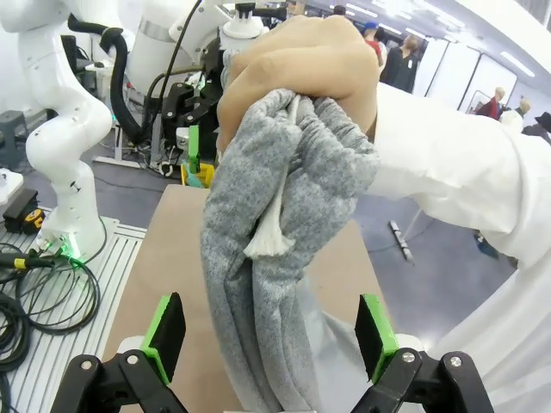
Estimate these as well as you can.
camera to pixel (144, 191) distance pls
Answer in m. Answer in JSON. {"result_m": 2.17}
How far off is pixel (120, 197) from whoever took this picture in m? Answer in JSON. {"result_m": 2.06}
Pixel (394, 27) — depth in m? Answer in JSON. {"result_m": 5.33}
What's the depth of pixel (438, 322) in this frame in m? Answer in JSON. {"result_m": 1.86}
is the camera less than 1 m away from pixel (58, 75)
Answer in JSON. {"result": true}
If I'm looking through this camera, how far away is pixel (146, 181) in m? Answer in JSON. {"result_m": 2.28}
